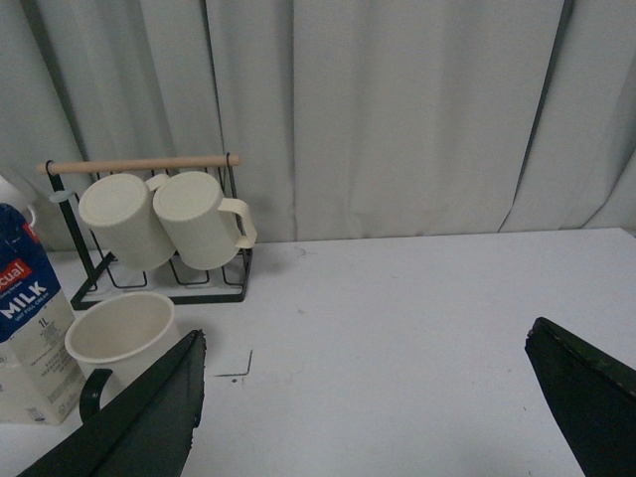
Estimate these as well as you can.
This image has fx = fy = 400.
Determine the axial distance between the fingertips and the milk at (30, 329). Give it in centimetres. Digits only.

18

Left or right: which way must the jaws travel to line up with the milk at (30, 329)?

left

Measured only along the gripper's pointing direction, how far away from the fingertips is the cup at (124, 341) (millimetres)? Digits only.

232

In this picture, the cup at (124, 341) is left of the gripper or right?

left

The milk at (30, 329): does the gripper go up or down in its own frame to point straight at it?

down

